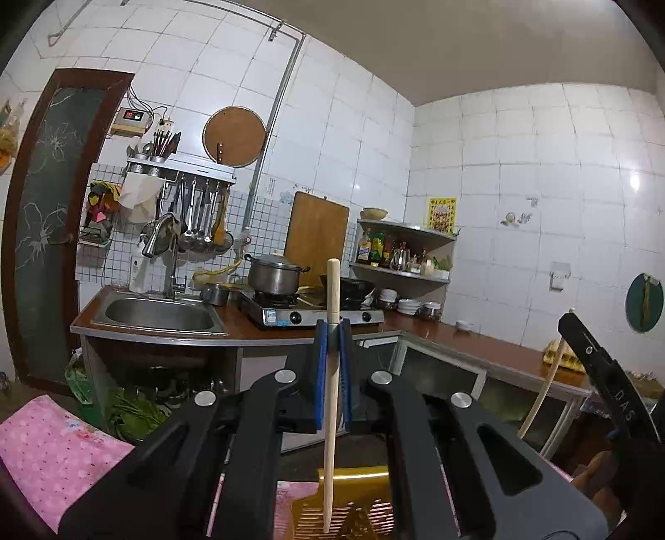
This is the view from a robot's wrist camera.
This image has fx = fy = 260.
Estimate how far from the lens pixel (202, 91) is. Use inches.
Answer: 41.4 inches
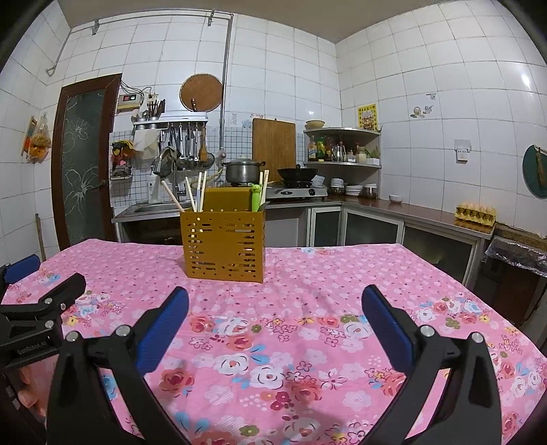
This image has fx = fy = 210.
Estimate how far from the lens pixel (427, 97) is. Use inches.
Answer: 45.0 inches
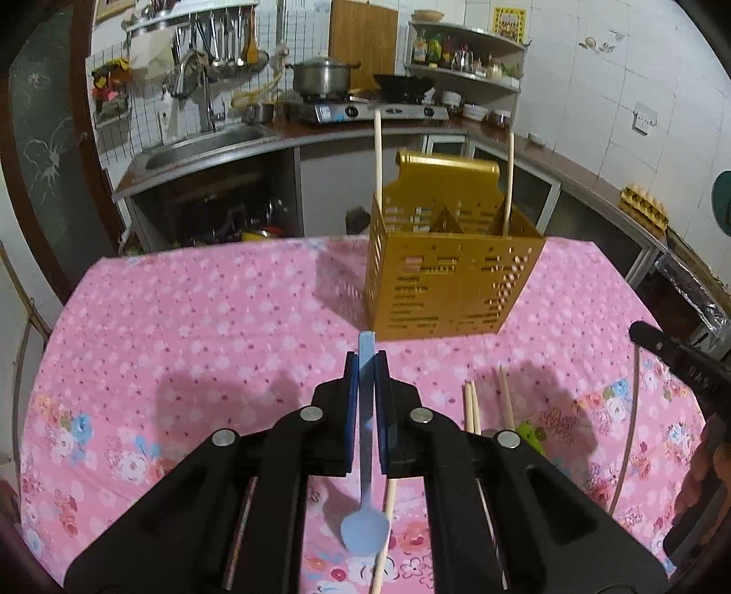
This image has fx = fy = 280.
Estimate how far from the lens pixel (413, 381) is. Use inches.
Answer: 9.9 inches
